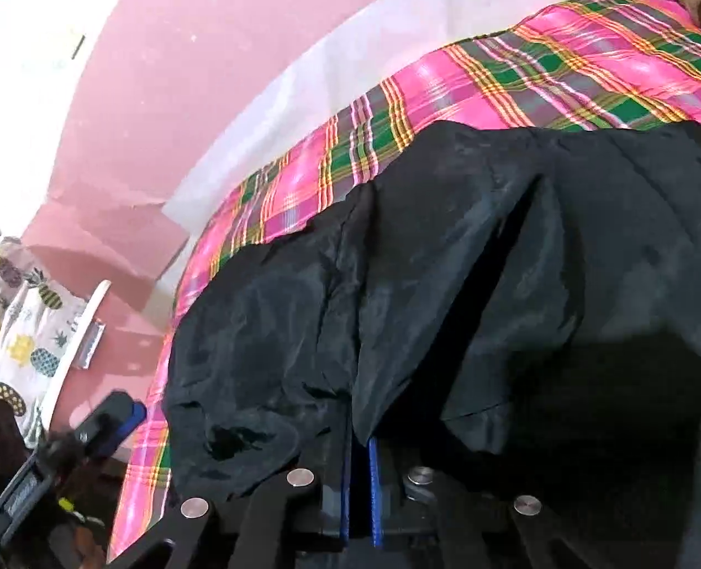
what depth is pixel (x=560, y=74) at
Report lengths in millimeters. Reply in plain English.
Pixel (x=560, y=74) appears at a camera distance of 304 mm.
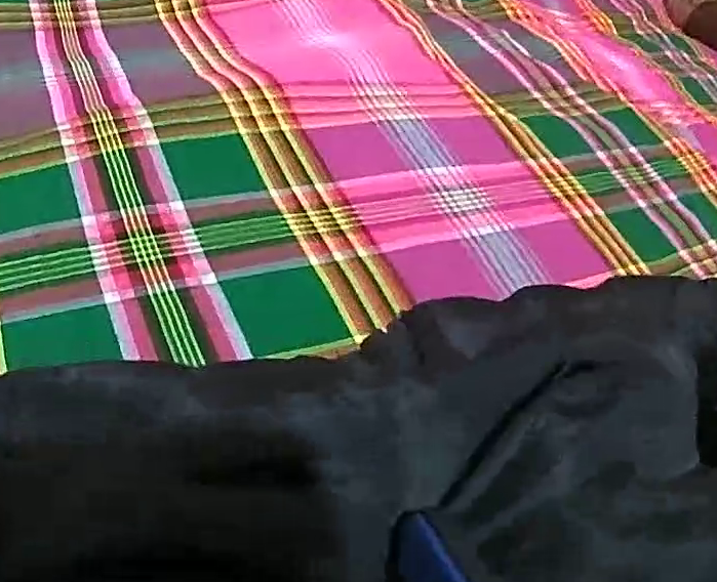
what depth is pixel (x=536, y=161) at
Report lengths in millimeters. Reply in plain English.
Pixel (x=536, y=161) appears at a camera distance of 319 mm.
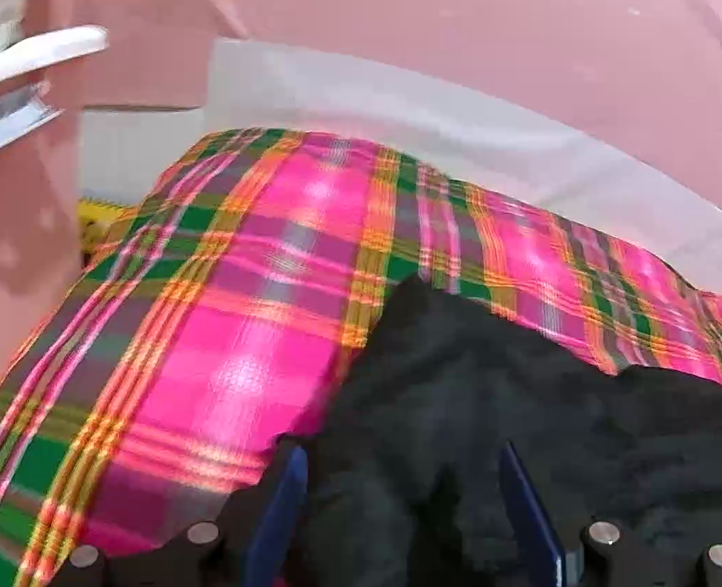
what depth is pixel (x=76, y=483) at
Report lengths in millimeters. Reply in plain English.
Pixel (x=76, y=483) appears at a camera distance of 166 mm.
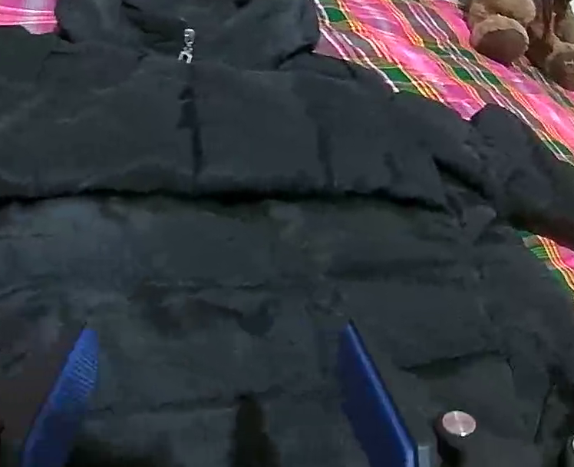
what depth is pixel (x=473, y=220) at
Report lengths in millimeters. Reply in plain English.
Pixel (x=473, y=220) appears at a camera distance of 358 mm.
